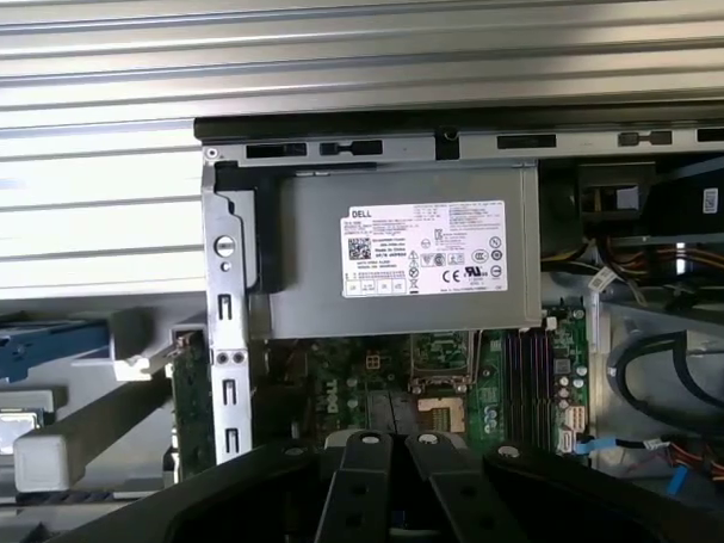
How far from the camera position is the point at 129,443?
37.3 centimetres

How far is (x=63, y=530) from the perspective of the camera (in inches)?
14.81

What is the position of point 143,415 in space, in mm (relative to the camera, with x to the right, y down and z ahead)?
(-162, 107, 343)

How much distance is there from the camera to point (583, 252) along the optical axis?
1.169 ft

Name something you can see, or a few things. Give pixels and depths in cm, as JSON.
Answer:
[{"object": "case wall", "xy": [227, 344], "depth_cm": 20.7}, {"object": "ram", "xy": [530, 386], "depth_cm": 36.5}]

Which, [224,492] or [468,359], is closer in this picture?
[224,492]

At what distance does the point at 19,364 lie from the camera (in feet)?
0.813

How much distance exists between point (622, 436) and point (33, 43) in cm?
57.1

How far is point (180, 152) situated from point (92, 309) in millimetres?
145

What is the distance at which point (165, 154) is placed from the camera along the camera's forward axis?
373mm

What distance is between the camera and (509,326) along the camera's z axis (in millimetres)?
225

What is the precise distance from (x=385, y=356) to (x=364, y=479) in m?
0.273

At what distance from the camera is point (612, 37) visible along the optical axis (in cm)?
37.2

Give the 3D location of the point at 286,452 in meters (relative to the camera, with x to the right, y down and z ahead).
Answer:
(-0.018, 0.043, 0.110)

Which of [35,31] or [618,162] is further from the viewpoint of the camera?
[35,31]

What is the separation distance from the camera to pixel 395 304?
0.734 ft

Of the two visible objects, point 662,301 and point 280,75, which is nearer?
point 662,301

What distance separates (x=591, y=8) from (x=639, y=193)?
0.747 ft
